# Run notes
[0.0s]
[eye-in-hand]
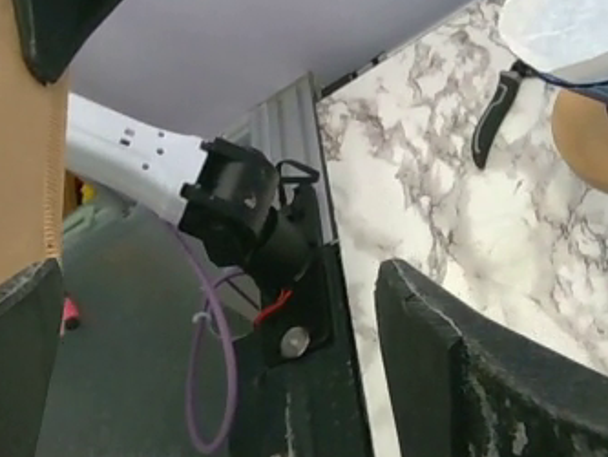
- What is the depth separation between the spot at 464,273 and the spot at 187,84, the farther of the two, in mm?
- 303 millimetres
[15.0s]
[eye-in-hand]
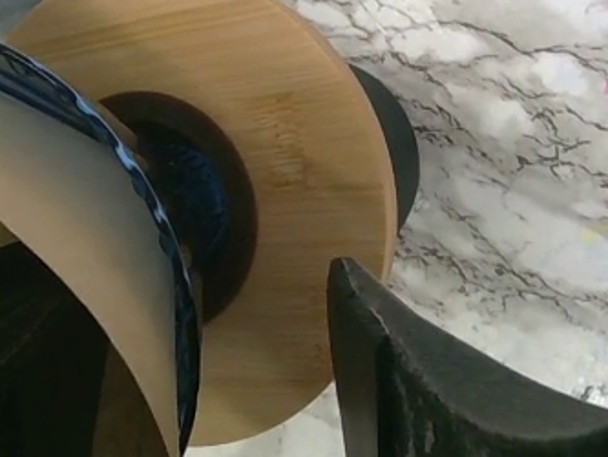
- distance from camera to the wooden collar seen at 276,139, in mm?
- 160 millimetres
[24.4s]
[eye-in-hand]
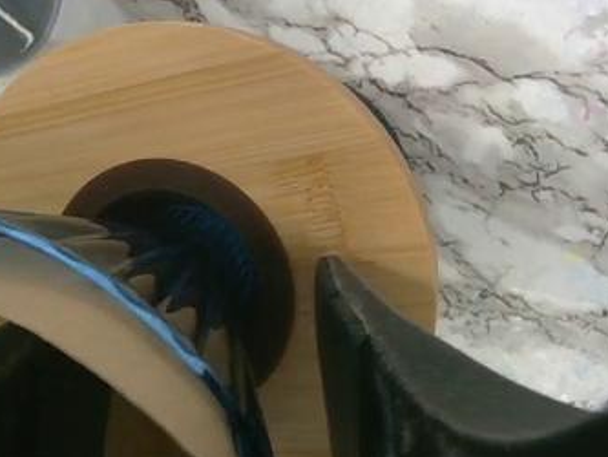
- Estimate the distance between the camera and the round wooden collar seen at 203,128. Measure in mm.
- 153 millimetres
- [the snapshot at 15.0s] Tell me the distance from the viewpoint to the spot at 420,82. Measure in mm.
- 289 millimetres
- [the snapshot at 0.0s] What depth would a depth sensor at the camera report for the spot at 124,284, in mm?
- 860 millimetres
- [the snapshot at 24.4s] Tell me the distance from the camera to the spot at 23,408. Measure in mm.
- 85 millimetres
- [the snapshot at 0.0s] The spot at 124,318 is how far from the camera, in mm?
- 818 millimetres
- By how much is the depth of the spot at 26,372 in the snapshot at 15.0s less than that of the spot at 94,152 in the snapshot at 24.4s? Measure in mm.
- 70 millimetres
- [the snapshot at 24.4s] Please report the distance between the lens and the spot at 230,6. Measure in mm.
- 288 millimetres
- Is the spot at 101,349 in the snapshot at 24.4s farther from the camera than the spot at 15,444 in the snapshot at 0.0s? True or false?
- false
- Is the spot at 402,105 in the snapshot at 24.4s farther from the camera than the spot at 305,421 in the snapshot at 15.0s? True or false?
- false
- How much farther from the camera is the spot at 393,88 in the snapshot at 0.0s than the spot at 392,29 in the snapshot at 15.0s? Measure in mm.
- 473 millimetres
